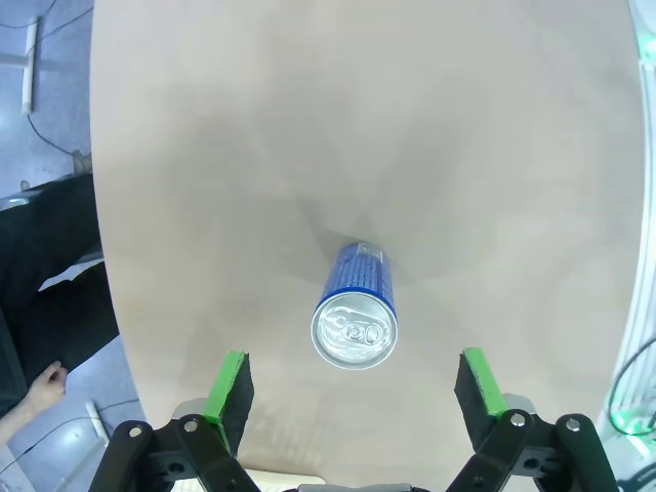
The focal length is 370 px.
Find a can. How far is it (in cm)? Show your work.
Pixel: (354, 332)
Endpoints: (318, 305), (394, 305)
Span in pixels = 394 - 318 = 76 px
Physical span: about 4.4 cm
Distance = focal length * physical span / span in pixels = 370 * 4.4 / 76 = 21.4 cm
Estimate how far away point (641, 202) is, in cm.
28.6
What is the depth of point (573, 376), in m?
0.34
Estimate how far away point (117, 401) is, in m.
1.57
